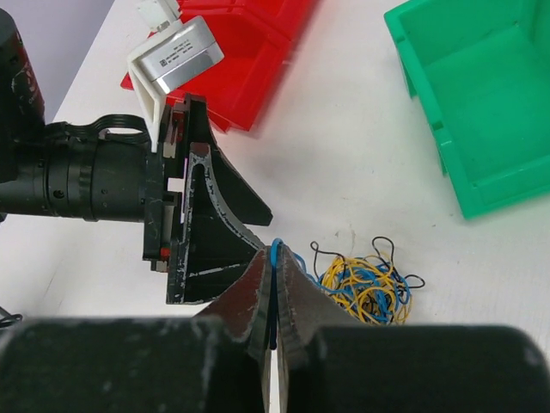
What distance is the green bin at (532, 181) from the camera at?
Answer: Estimated at 10.2in.
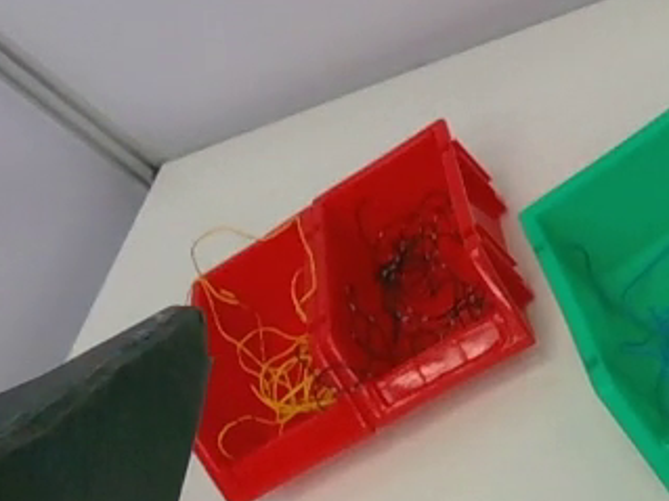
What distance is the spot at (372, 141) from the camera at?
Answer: Estimated at 33.1in.
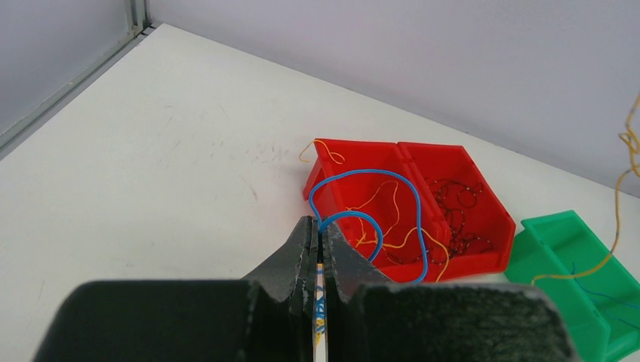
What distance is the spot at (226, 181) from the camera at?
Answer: Estimated at 16.3in.
